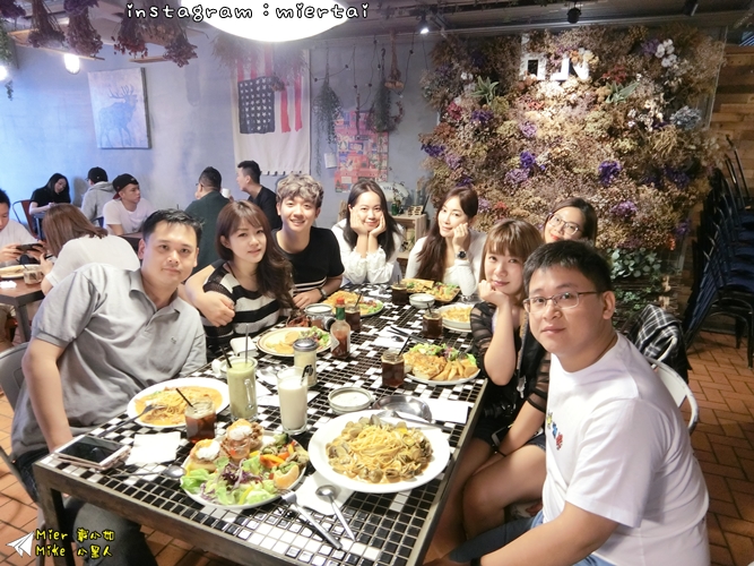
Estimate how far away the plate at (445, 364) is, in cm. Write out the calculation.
Edge pixels: (403, 359), (477, 365)
Physical span across the line of sight ≈ 22.1 cm
Apparent span = √((477 − 403)² + (365 − 359)²) = 74 px
Focal length ≈ 460 px
Distance = focal length × physical span / apparent span = 460 × 22.1 / 74 = 137.4 cm
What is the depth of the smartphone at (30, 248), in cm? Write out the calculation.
Edge pixels: (16, 248), (43, 247)
Physical span across the line of sight ≈ 14.4 cm
Apparent span = √((43 − 16)² + (248 − 247)²) = 27 px
Distance = focal length × physical span / apparent span = 460 × 14.4 / 27 = 245.3 cm
